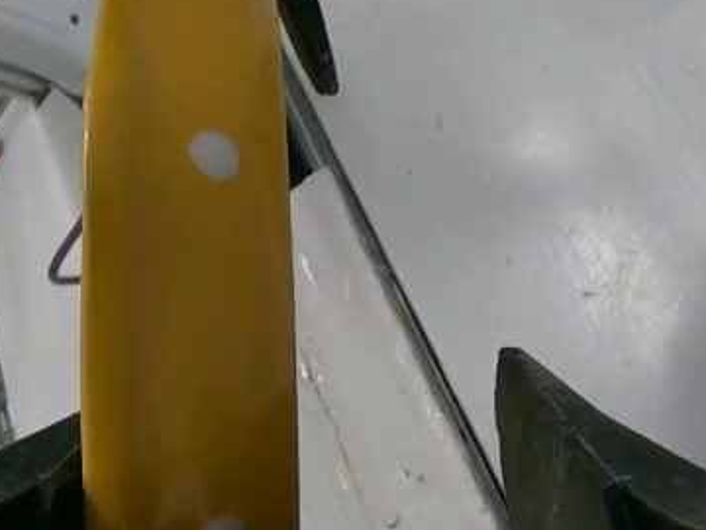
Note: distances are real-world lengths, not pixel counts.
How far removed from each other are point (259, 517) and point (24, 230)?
892 mm

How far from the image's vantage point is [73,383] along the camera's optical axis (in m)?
0.800

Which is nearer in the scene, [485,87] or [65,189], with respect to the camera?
[485,87]

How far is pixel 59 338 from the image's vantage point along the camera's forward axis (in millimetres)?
828

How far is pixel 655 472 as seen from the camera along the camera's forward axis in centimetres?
8.3

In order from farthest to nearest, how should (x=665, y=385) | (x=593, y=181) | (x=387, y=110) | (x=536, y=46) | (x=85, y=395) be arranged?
(x=387, y=110) > (x=536, y=46) > (x=593, y=181) > (x=665, y=385) > (x=85, y=395)

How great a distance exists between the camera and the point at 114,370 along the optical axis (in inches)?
3.48

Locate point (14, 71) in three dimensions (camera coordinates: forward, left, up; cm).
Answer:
(83.2, 36.1, 20.6)

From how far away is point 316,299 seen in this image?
58.9 centimetres

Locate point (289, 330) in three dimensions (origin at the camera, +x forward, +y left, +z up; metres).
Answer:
(0.102, 0.008, -0.009)

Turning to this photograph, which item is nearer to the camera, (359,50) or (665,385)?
(665,385)

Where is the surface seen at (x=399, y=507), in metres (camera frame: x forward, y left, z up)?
(0.519, -0.031, -0.163)

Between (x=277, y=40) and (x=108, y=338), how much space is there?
0.178 feet

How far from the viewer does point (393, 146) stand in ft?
1.843

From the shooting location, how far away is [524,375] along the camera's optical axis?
121 millimetres

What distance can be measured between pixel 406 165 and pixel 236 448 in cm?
47.0

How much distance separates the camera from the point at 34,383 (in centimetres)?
85.1

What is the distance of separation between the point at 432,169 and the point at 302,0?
387mm

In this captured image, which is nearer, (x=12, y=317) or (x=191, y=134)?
(x=191, y=134)

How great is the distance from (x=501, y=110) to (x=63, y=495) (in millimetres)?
461

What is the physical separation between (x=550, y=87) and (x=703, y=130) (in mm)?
102

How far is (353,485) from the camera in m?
0.549

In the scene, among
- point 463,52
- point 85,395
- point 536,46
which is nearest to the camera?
point 85,395
